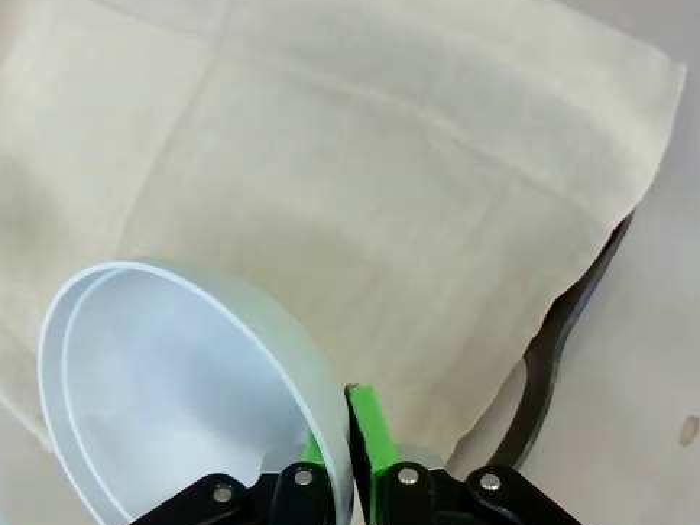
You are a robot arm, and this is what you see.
Depth estimate for the point at (139, 146), please. (in millimeters) -> The point at (139, 146) sits about 260mm away.
The point at (65, 405) — depth? (in millimeters) -> 158mm or so.
Tell me: the point at (97, 152) or the point at (412, 182), which is nearer the camera? -> The closer one is the point at (412, 182).
Which one is closer to the lens, the point at (314, 336) or the point at (242, 457), in this image? -> The point at (242, 457).
Find the depth of the point at (580, 323). (in millimeters) -> The point at (580, 323) sits about 221mm away.
Measure how far the point at (242, 457) and the point at (412, 182) are from each other. (in millimeters) -> approx 132mm
I'd like to know the distance between the point at (139, 146) and the point at (580, 323). (in millimeters) -> 237mm
